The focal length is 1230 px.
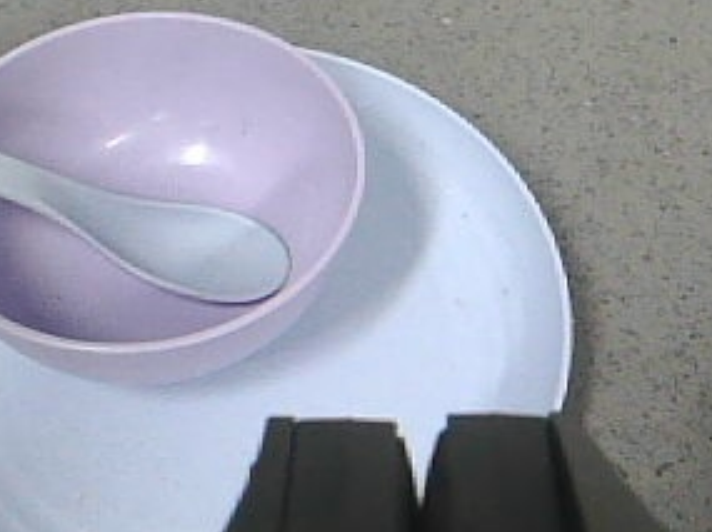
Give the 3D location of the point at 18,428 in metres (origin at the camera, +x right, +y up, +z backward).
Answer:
(-0.100, -0.048, -0.380)

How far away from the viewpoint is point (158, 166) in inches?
16.98

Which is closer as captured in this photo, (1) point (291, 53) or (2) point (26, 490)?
(2) point (26, 490)

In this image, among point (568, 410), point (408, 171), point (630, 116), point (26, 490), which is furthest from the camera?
point (630, 116)

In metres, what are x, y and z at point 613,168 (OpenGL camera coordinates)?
(0.097, 0.036, -0.460)

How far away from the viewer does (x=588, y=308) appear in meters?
0.421

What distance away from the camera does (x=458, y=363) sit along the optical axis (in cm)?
39.9

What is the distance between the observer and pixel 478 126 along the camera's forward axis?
469 millimetres

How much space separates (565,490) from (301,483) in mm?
21

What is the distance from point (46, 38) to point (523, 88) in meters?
0.184

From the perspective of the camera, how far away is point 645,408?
400mm

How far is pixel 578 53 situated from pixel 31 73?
0.216m

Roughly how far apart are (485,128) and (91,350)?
19.3 centimetres

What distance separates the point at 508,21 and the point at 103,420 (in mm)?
236

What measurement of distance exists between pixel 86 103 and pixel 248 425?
123 mm

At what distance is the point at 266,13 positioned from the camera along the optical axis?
501 millimetres

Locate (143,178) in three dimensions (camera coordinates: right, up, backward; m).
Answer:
(-0.073, 0.030, -0.430)

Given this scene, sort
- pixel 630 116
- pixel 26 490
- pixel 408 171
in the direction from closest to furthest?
1. pixel 26 490
2. pixel 408 171
3. pixel 630 116

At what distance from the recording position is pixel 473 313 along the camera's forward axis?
40.9 centimetres

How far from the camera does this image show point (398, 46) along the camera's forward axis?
493mm

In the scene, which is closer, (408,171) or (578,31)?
(408,171)

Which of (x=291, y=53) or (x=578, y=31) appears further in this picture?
(x=578, y=31)

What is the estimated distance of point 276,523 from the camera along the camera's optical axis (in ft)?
0.314
